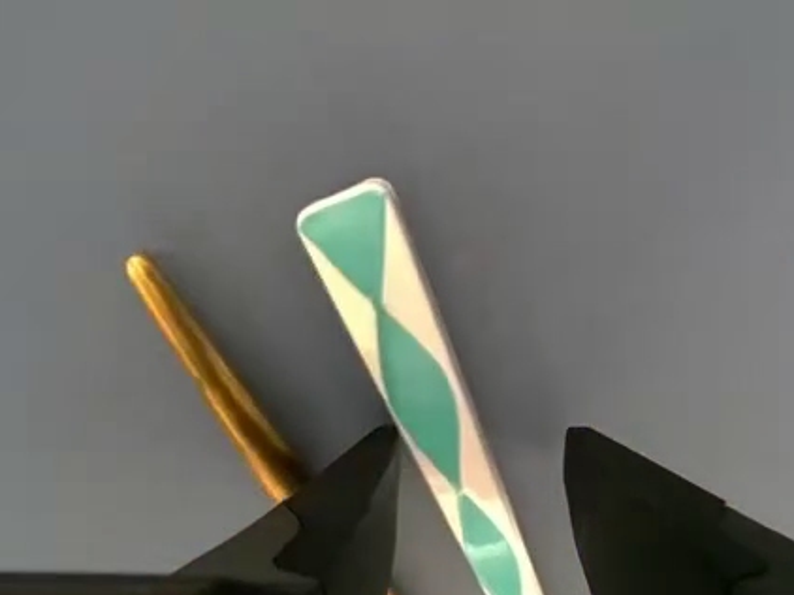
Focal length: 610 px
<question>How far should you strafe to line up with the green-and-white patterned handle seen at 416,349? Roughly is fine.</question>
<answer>Approximately 11 mm to the left.</answer>
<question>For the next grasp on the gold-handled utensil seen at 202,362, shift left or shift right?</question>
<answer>My answer: left.</answer>
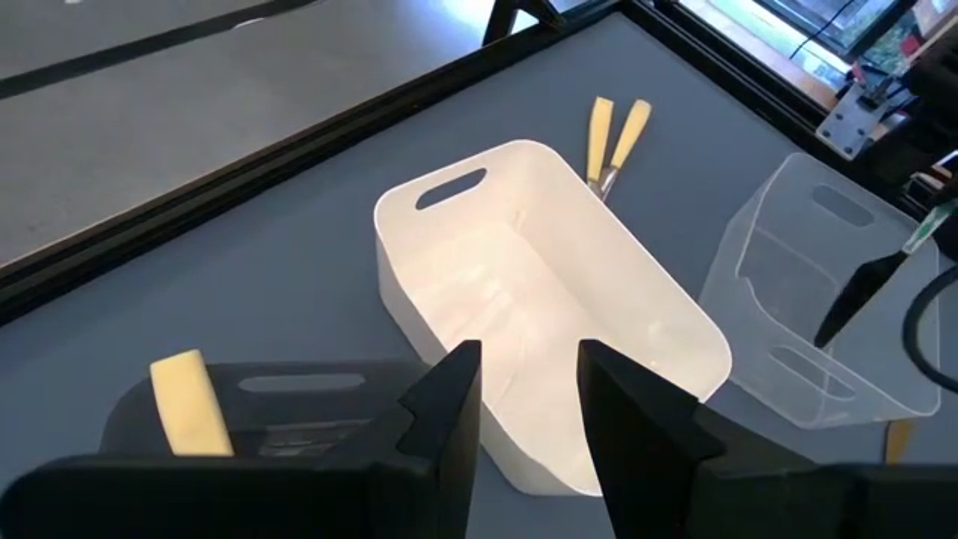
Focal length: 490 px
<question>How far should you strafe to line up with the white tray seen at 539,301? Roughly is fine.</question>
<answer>Approximately 30 mm to the right.</answer>
